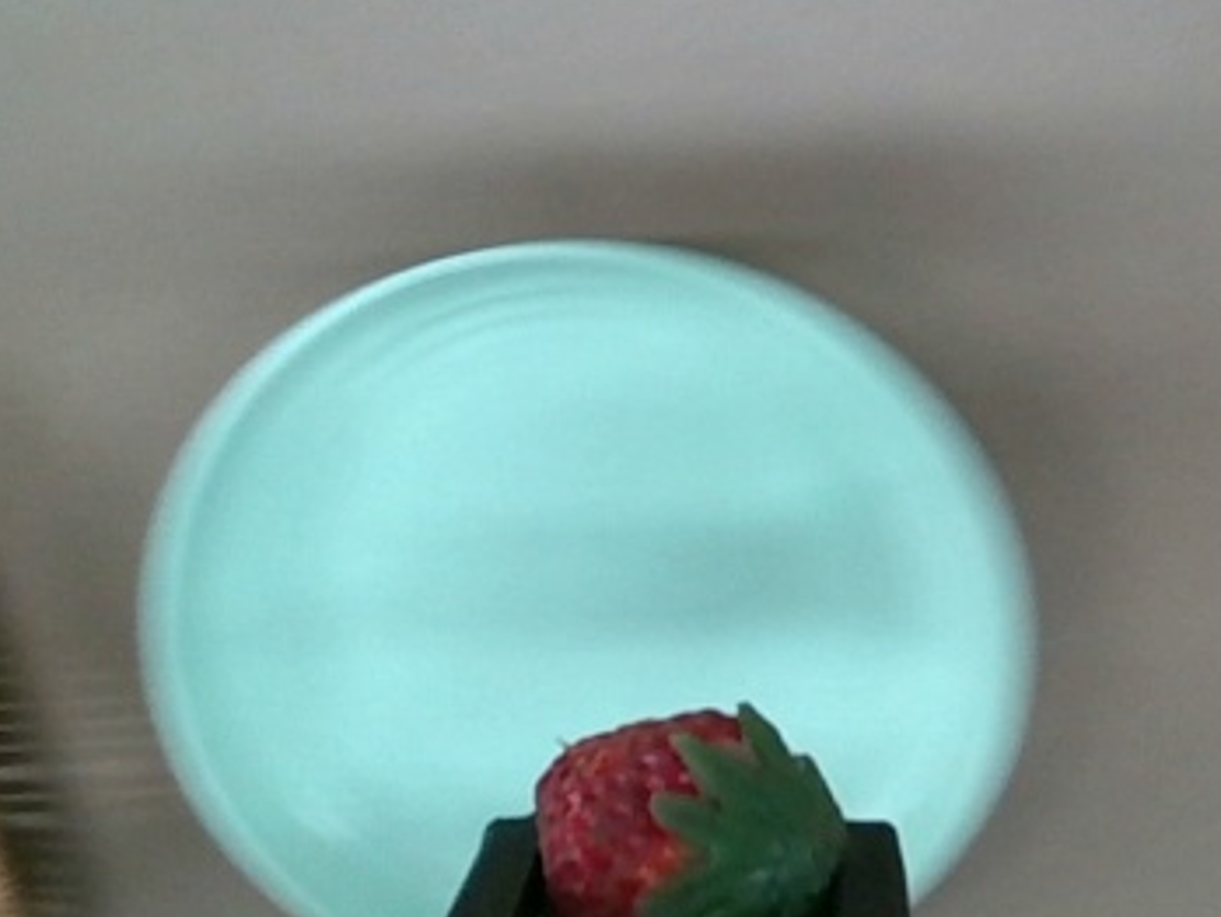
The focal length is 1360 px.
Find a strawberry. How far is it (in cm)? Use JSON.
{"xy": [687, 834], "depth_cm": 13.9}
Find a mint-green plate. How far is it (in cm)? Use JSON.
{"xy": [540, 495], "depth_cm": 32.2}
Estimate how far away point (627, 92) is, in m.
0.297
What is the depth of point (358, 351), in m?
0.302
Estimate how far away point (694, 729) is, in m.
0.150
